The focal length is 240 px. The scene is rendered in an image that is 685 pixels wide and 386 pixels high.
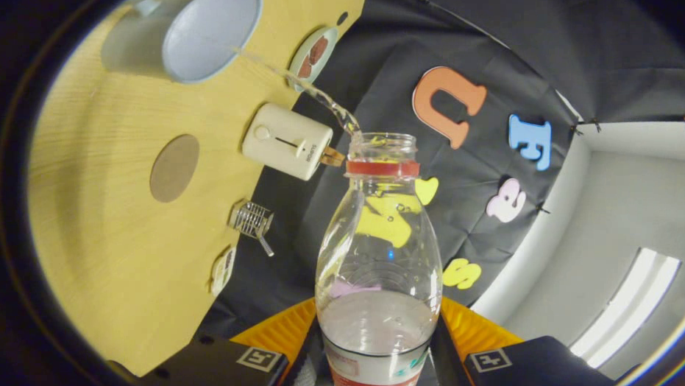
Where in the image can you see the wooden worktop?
[98,236]

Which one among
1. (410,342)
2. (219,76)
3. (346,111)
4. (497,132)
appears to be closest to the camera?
(410,342)

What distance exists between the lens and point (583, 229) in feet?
3.557

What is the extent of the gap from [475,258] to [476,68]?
1.058 meters

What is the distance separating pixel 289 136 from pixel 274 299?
87.7 centimetres

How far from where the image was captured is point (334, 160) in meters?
0.536

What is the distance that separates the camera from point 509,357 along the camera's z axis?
0.049 meters

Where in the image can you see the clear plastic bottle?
(377, 272)

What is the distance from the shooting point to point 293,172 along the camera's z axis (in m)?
0.459

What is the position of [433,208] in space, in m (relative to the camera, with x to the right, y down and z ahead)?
(0.375, 0.071, 0.946)

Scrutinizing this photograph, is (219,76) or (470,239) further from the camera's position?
(470,239)

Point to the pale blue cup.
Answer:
[183,34]

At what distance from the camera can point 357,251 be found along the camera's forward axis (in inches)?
3.61

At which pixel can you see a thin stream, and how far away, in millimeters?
(297,83), 509 millimeters

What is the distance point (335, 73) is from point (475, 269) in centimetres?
126.9

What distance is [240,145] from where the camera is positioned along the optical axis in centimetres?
44.6

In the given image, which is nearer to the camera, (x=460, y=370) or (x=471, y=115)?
(x=460, y=370)

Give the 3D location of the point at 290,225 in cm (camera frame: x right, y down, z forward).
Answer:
(-19.2, 13.1, 85.7)

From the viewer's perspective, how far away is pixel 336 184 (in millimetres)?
830

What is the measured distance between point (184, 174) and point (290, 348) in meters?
0.306

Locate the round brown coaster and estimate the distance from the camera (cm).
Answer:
[175, 168], 25.6 cm

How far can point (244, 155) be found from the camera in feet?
1.619
